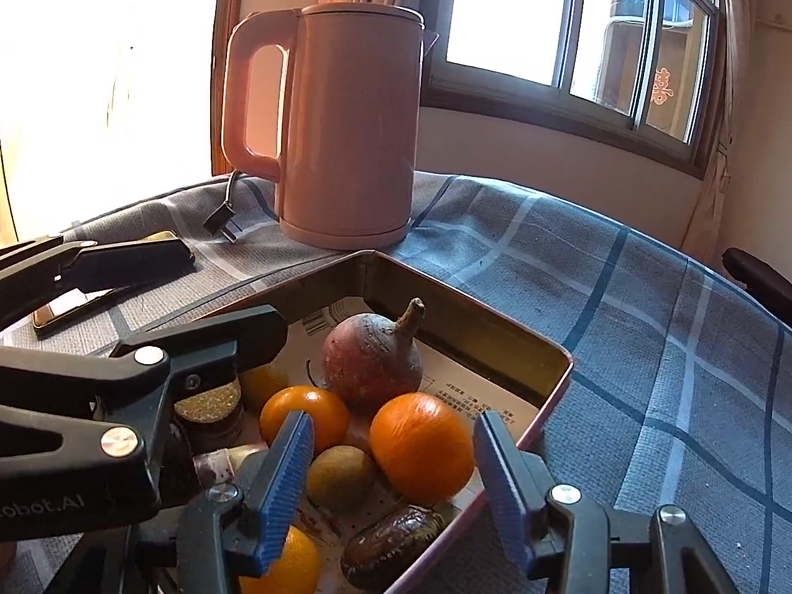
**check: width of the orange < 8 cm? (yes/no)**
yes

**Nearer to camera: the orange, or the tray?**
orange

